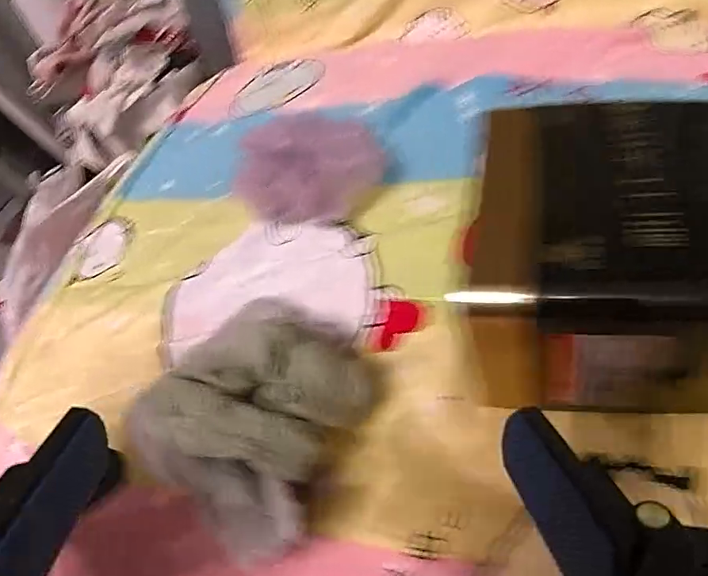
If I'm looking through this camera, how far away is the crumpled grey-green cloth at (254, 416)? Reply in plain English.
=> Close to 21.0 centimetres.
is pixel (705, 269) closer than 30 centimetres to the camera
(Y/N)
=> Y
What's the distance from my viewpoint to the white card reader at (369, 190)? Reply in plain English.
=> I don't see a white card reader.
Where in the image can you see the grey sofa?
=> I don't see the grey sofa anywhere in the frame.
